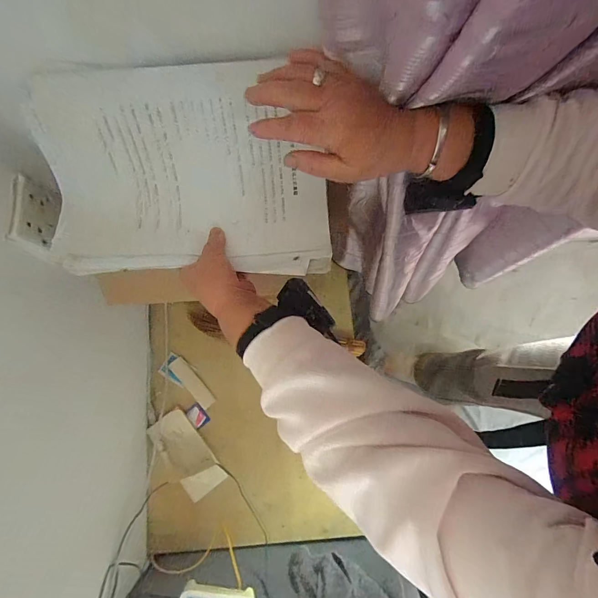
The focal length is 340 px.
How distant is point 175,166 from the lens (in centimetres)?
37.2

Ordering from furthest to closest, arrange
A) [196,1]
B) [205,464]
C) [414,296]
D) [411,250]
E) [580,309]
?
[580,309]
[414,296]
[205,464]
[411,250]
[196,1]

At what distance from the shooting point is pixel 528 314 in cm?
91.7

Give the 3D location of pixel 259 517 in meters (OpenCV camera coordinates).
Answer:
(-0.070, 0.387, 0.594)

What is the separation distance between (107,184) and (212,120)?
141 millimetres

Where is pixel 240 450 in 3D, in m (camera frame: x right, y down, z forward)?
(-0.110, 0.285, 0.633)

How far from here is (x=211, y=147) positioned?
0.365 meters

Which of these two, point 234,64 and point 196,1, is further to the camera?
point 234,64

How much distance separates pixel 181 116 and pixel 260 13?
122 mm

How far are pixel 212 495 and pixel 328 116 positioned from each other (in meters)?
0.631

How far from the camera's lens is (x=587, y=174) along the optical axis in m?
0.277

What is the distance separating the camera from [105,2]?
0.909 ft

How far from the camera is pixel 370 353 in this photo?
94.0 cm

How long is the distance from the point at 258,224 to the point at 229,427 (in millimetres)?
431

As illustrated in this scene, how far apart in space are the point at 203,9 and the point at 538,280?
0.952m

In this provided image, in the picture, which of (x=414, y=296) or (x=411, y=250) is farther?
(x=414, y=296)

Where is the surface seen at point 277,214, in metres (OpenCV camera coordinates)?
(-0.024, -0.096, 0.384)

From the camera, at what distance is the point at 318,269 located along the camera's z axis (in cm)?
37.4

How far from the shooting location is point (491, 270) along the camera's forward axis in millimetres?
617

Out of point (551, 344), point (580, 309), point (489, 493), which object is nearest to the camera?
point (489, 493)

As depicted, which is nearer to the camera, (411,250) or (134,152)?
(134,152)

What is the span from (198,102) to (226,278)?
180 mm

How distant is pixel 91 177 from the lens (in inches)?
14.73
